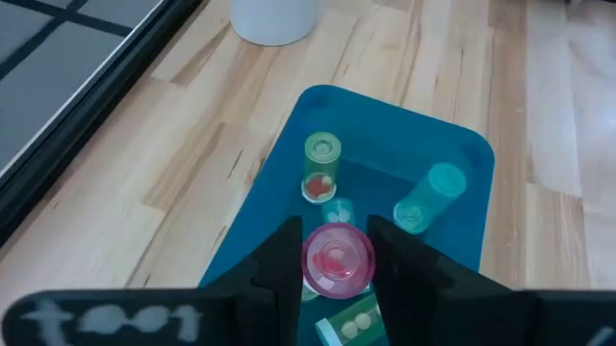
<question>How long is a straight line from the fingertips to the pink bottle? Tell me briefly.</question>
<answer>The pink bottle lies roughly 0.6 inches from the fingertips.</answer>
